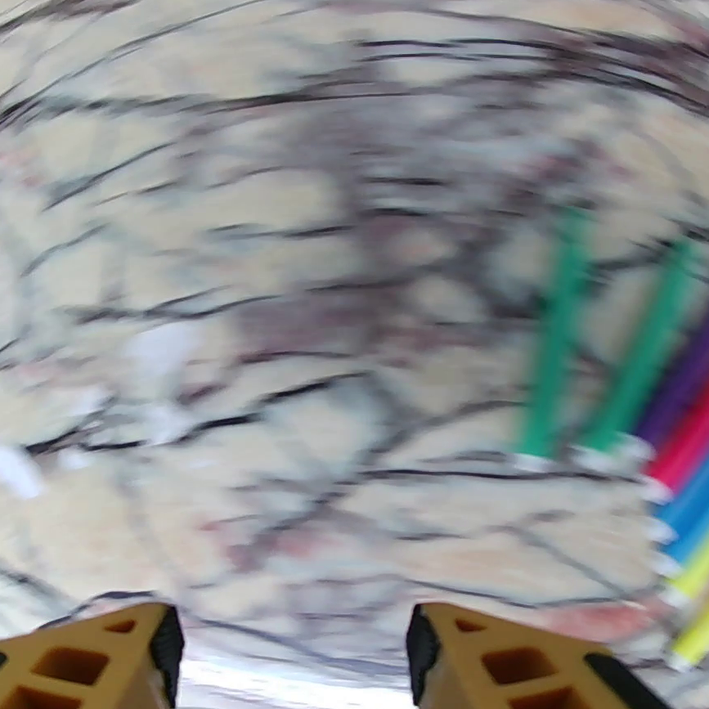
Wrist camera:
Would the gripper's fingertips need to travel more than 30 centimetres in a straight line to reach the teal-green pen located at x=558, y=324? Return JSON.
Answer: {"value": false}
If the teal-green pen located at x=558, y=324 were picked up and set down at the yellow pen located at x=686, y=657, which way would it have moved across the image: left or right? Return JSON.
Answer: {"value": "right"}
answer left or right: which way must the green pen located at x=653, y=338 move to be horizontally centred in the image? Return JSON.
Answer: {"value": "left"}
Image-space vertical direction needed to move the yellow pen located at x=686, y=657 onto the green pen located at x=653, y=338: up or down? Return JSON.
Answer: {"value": "up"}
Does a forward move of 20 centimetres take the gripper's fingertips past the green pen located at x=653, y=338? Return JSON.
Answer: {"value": true}
